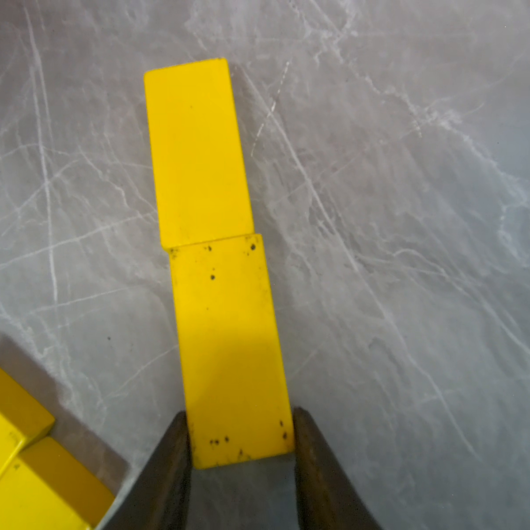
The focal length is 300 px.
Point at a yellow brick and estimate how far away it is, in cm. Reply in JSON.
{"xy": [232, 370], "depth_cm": 8.9}
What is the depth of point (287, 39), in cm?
12.4
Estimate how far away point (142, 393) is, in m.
0.102
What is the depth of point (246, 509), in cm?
9.5
